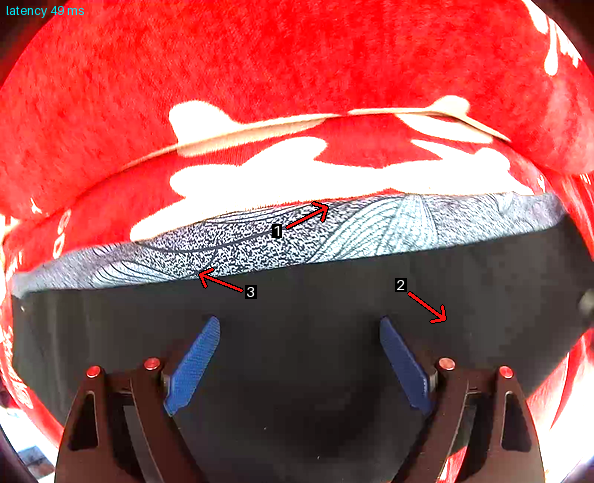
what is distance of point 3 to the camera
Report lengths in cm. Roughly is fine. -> Approximately 13 cm.
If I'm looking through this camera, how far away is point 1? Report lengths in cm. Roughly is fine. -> 11 cm or so.
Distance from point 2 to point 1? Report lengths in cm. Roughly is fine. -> Estimated: 9 cm.
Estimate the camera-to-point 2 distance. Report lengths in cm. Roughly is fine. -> About 11 cm.
